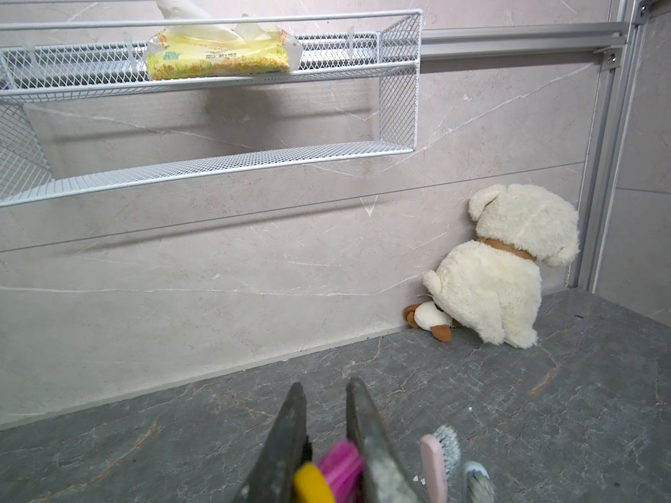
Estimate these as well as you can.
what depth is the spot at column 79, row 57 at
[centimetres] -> Approx. 29.1 centimetres
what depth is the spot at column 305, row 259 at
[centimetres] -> Approx. 45.7 centimetres
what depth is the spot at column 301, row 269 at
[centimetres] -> Approx. 46.0 centimetres
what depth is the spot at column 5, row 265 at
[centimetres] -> Approx. 35.4 centimetres
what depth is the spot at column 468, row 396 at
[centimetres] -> Approx. 37.0 centimetres
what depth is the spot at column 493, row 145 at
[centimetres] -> Approx. 48.5 centimetres
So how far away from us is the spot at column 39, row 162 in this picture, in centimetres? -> Approx. 30.5 centimetres
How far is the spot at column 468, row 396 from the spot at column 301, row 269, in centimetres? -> Approx. 28.2 centimetres
